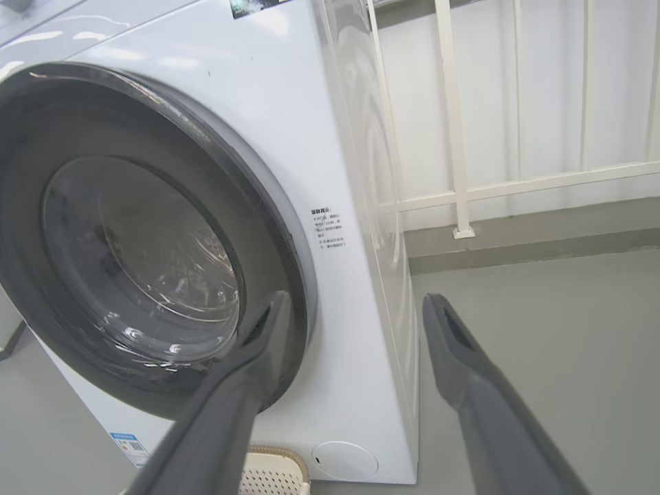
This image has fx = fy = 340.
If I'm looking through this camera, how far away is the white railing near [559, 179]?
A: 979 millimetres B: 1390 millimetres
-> A
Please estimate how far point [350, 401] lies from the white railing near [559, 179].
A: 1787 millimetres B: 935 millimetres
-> B
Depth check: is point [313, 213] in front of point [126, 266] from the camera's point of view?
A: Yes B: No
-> A
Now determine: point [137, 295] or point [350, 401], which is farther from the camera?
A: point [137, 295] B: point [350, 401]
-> A
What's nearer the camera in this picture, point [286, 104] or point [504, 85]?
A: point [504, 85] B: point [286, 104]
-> B
